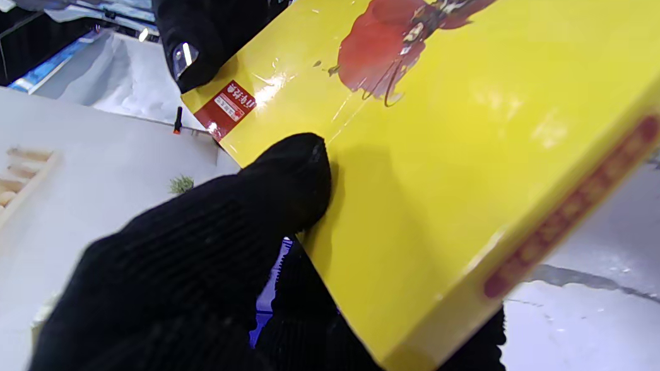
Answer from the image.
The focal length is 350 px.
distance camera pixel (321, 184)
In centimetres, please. 10.1
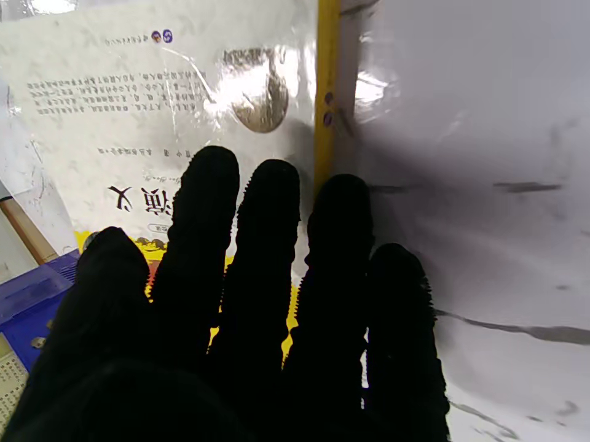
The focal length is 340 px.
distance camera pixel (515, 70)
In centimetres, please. 7.8
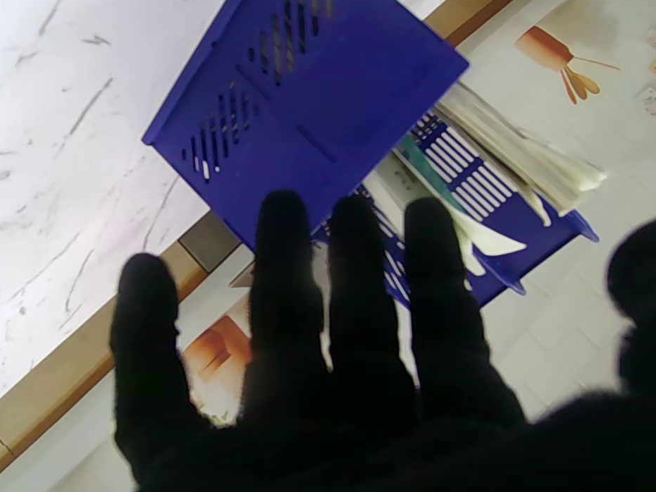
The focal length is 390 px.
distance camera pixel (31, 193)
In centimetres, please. 22.5
